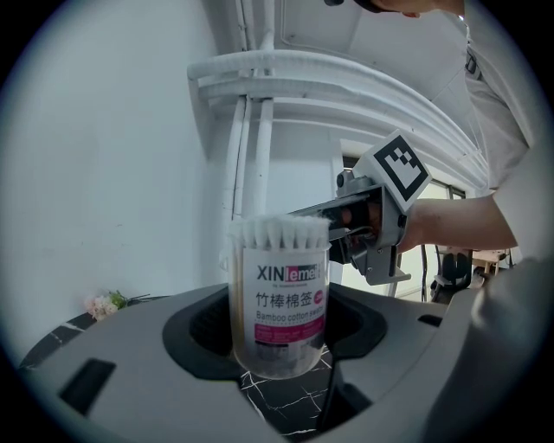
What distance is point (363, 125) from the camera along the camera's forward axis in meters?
1.053

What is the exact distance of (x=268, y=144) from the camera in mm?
841

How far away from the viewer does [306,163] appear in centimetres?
104.8

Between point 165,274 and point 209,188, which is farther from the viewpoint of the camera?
point 209,188

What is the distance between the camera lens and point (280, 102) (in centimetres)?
93.4

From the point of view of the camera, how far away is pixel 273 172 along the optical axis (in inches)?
40.77

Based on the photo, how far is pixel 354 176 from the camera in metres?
0.148

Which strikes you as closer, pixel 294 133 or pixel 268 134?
pixel 268 134

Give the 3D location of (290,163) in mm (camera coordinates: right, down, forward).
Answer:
(118, -477, 1045)

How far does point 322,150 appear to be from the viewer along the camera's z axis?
3.462 ft

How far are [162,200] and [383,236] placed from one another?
0.884m

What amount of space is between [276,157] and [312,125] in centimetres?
50.9

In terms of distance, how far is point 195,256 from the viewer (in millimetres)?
916

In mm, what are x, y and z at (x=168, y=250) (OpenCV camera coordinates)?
(-637, 181, 635)

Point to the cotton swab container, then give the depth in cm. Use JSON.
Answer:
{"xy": [279, 304], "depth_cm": 5.4}

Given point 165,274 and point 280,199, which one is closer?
point 165,274

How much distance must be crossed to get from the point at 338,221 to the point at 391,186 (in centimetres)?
5.9

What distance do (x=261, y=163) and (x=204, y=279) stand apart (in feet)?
3.377
